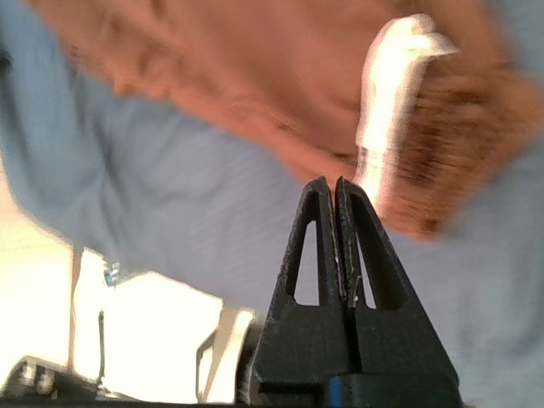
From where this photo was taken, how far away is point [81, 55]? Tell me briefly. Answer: About 40.8 centimetres from the camera.
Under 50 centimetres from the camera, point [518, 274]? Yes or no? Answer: yes
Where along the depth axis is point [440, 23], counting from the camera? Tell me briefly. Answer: 21.5 centimetres from the camera.
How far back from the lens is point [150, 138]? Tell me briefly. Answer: 38.5 centimetres.
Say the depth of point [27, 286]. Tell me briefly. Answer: About 106.5 centimetres from the camera.
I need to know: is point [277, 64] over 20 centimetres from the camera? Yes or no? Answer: yes
